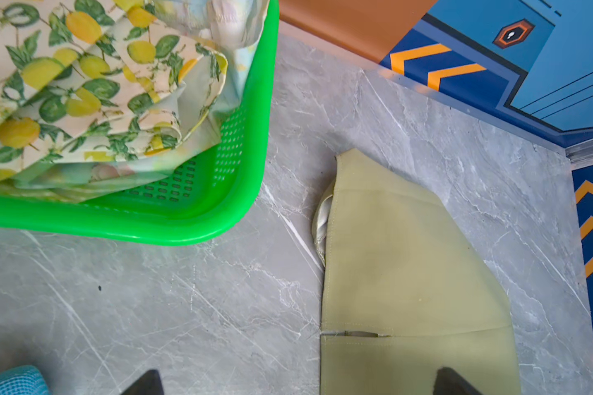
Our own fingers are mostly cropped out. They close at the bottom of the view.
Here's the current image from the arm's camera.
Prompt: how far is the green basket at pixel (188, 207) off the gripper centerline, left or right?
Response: 11.3 centimetres left

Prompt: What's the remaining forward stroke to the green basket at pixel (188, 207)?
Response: About 19.3 centimetres

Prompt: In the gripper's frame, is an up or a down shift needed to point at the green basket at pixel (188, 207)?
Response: Down

